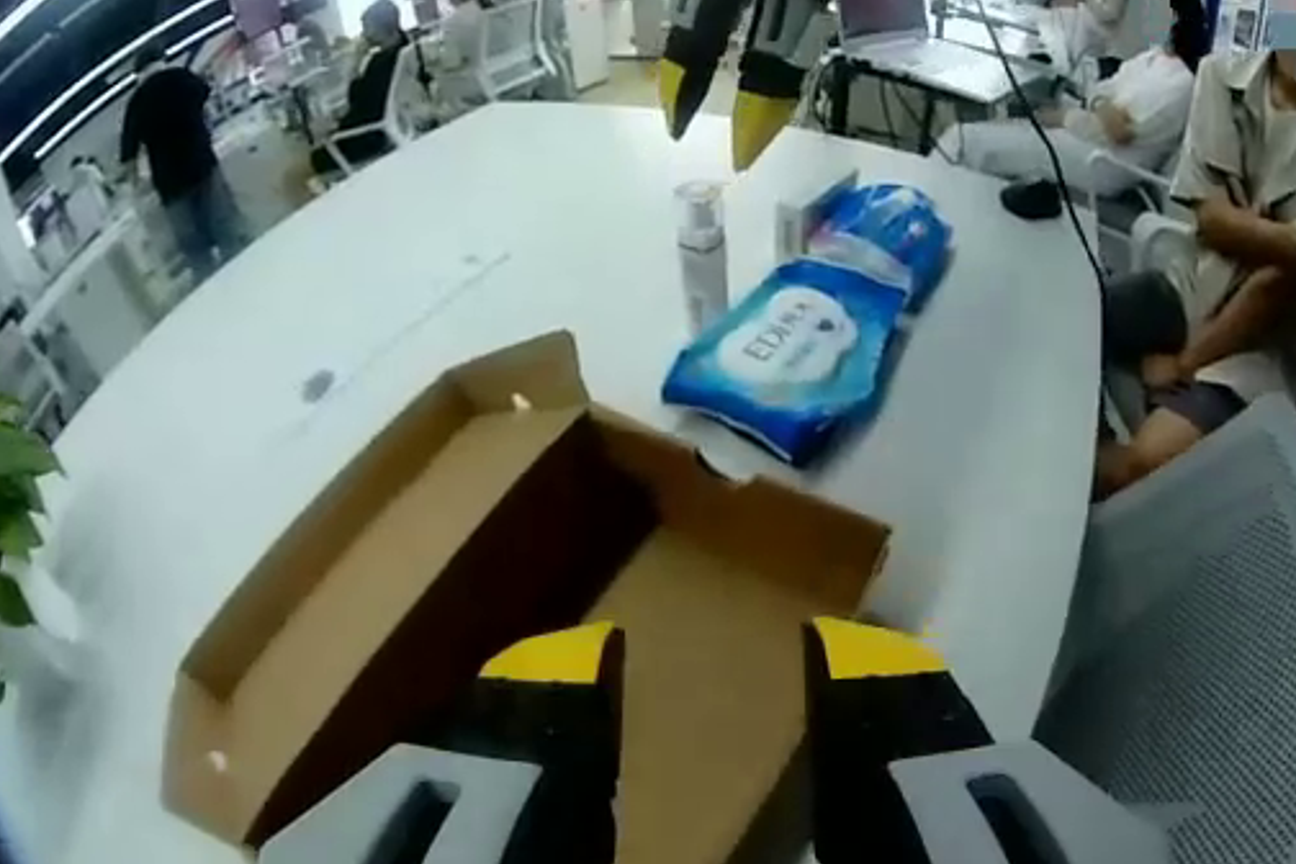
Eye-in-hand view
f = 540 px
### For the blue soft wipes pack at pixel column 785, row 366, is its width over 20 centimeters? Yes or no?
no

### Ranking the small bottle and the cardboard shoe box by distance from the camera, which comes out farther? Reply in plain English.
The small bottle is further away.

